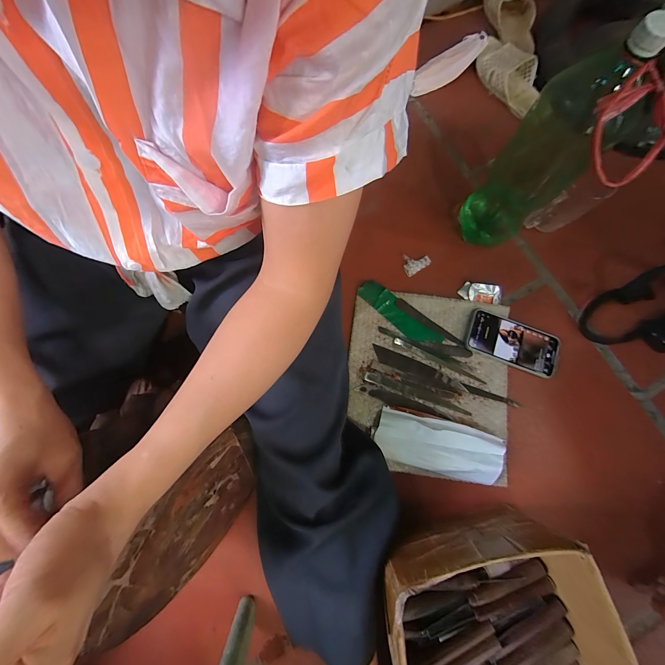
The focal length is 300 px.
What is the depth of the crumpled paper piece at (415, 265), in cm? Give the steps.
Edge pixels: (403, 265), (430, 265)
Real span across the view ≈ 5.1 cm
Span in pixels = 430 - 403 = 27 px
Depth = focal length · real span / span in pixels = 300 · 5.1 / 27 = 56.7 cm
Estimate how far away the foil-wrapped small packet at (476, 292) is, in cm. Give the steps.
Edge pixels: (458, 290), (502, 295)
Real span across the view ≈ 8.1 cm
Span in pixels = √((502 - 458)² + (295 - 290)²) = 44 px
Depth = focal length · real span / span in pixels = 300 · 8.1 / 44 = 55.2 cm
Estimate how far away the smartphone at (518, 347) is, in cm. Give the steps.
Edge pixels: (468, 326), (557, 359)
Real span across the view ≈ 16.9 cm
Span in pixels = √((557 - 468)² + (359 - 326)²) = 95 px
Depth = focal length · real span / span in pixels = 300 · 16.9 / 95 = 53.4 cm
